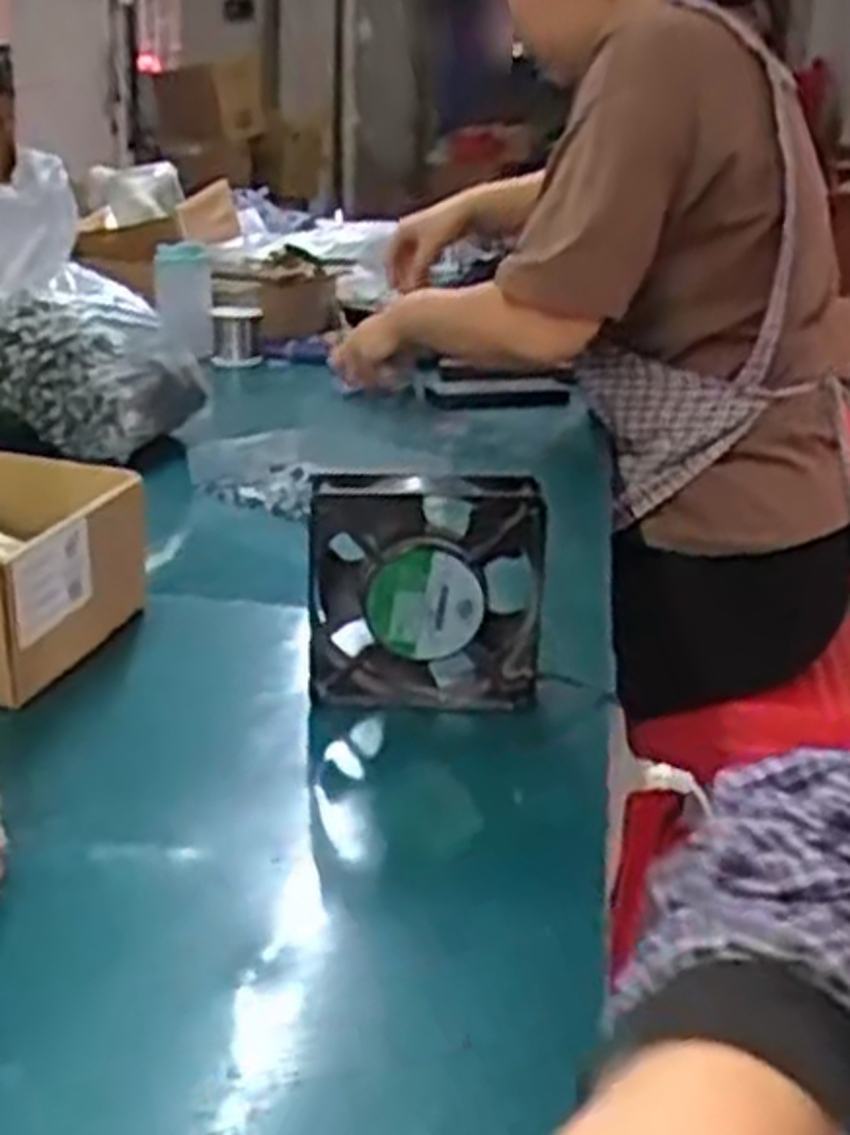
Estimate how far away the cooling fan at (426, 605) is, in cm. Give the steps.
Edge pixels: (308, 591), (544, 591)
True span ≈ 12.1 cm
Apparent span = 544 - 308 = 236 px
Focal length ≈ 1360 px
Distance = focal length · true span / apparent span = 1360 · 12.1 / 236 = 69.7 cm
